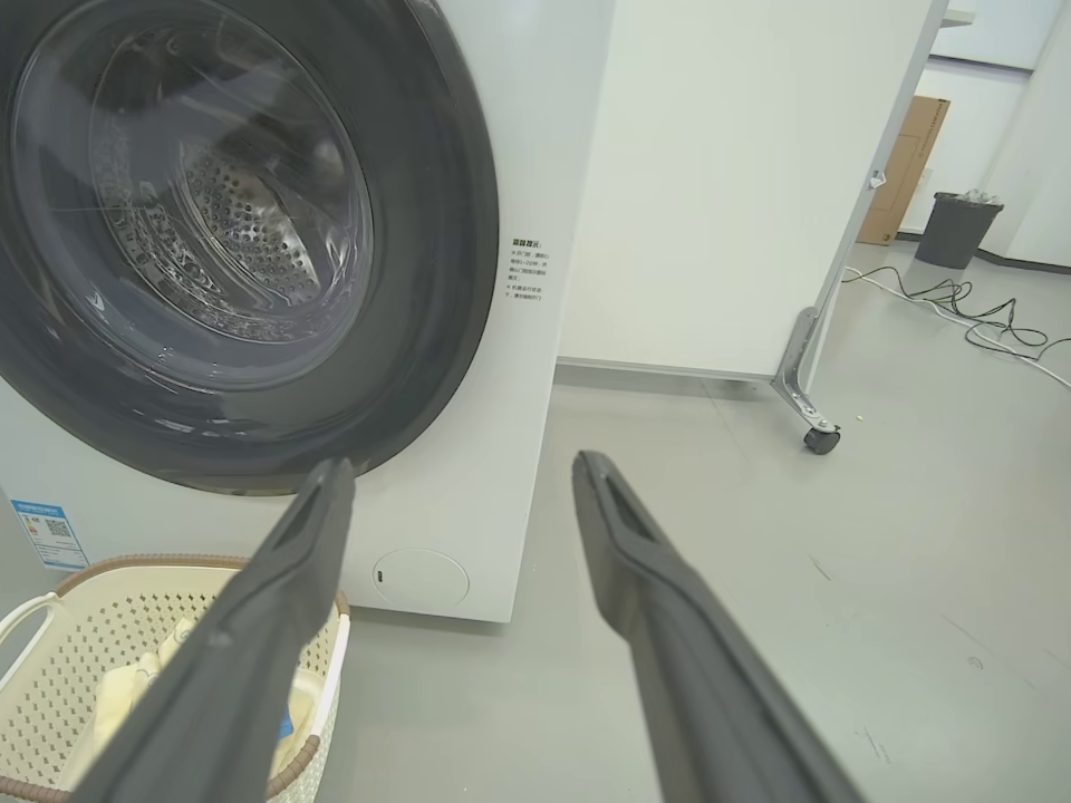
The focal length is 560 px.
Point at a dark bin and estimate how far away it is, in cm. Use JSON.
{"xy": [956, 228], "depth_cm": 238.7}
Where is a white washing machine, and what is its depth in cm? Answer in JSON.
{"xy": [522, 368], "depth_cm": 47.3}
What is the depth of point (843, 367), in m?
1.409
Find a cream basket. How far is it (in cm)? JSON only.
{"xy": [86, 636], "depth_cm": 53.7}
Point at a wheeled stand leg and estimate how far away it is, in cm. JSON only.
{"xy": [792, 393], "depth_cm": 113.6}
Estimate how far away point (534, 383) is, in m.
0.479
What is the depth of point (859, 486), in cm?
97.4
